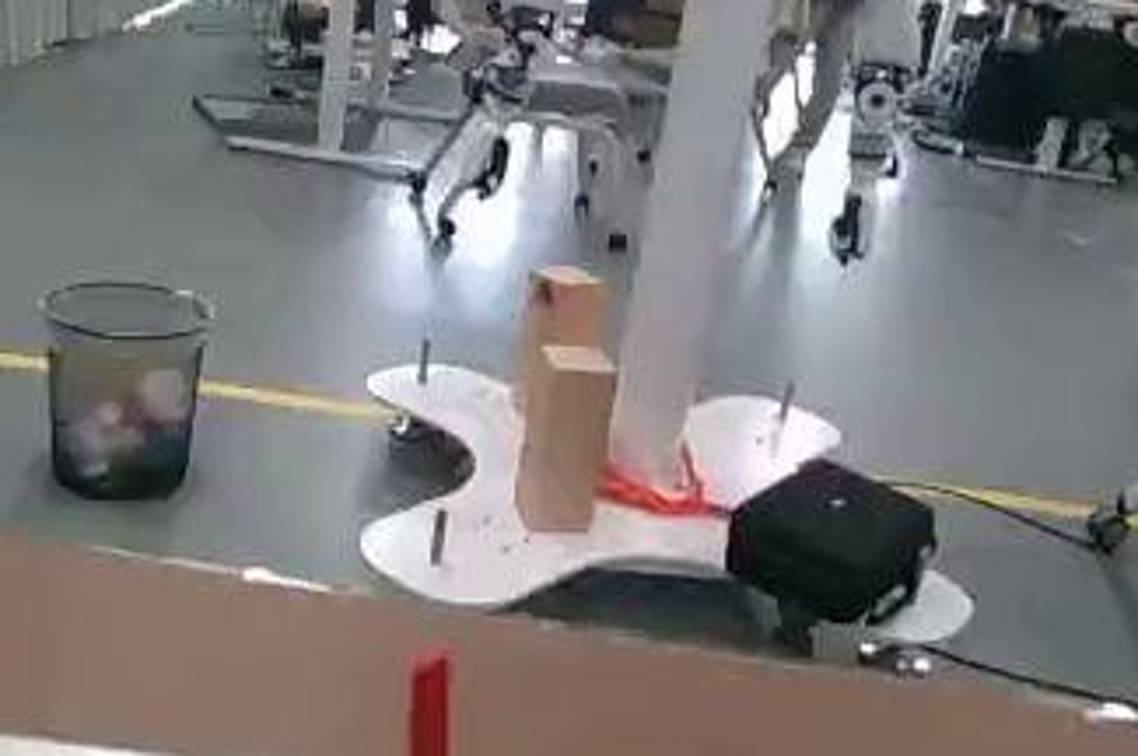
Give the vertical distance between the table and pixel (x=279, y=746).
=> 0.0 centimetres
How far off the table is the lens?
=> 24.1 centimetres
